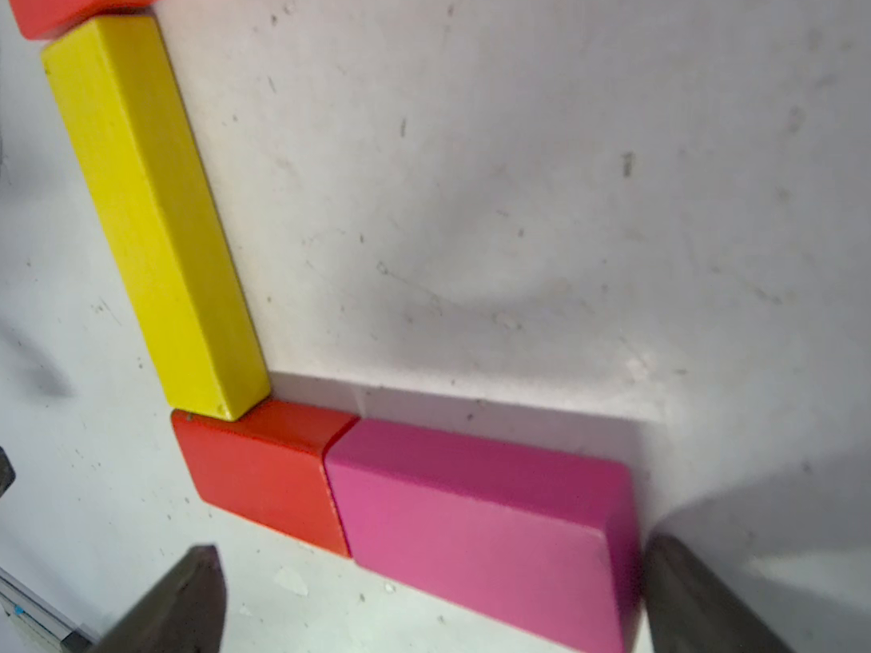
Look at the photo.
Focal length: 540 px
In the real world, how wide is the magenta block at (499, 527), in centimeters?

Looks like 3.1 centimeters.

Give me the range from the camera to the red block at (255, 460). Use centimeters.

It's roughly 13.2 centimeters from the lens.

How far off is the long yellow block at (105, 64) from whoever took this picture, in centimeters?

I'd estimate 11.1 centimeters.

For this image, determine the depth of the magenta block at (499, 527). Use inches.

3.7 inches from the camera.

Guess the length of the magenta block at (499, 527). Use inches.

It's about 2.4 inches long.

